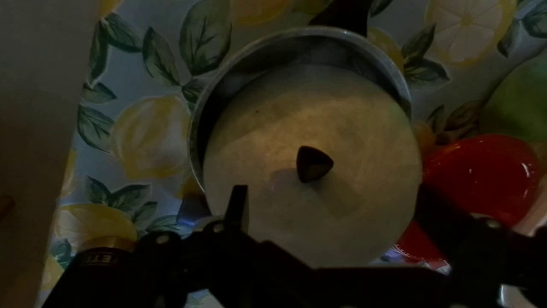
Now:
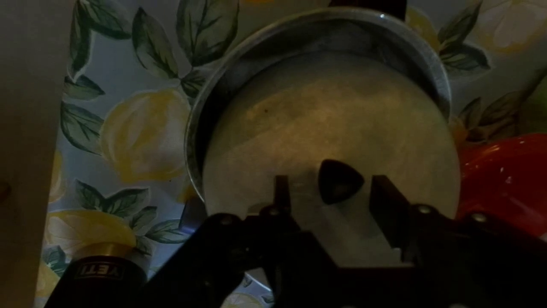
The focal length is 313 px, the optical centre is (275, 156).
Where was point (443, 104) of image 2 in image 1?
[405, 104]
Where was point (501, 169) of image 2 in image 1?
[468, 170]
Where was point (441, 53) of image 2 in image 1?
[405, 66]
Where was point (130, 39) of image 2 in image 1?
[140, 52]
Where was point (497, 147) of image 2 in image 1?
[458, 145]
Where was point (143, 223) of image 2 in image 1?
[144, 218]
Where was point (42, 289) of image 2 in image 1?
[47, 283]
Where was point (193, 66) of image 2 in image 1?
[193, 75]
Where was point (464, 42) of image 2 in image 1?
[424, 57]
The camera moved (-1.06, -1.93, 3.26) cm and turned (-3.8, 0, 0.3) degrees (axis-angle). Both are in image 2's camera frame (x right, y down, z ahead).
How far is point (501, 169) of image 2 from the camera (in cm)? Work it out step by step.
Same point in image 1: (468, 170)
Lens distortion: small
With the camera's turn undone = (468, 170) rotated by (3.8, 0, -0.3) degrees = (468, 148)
Parallax in x = 468 - 501 = -33 px
Pixels from centre = 468 - 275 = 193 px
Depth = (focal length * move right - pixels from centre * move ahead) / parallax = (313 * (-1.06) - 193 * 3.26) / (-33) = (-331.78 - 629.18) / (-33) = -960.96 / (-33) = 29.1 cm
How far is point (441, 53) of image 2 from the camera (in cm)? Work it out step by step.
Same point in image 1: (405, 66)
Lens distortion: small
With the camera's turn undone = (405, 66) rotated by (3.8, 0, -0.3) degrees = (407, 42)
Parallax in x = 407 - 441 = -34 px
Pixels from centre = 407 - 275 = 132 px
Depth = (focal length * move right - pixels from centre * move ahead) / parallax = (313 * (-1.06) - 132 * 3.26) / (-34) = (-331.78 - 430.32) / (-34) = -762.1 / (-34) = 22.4 cm
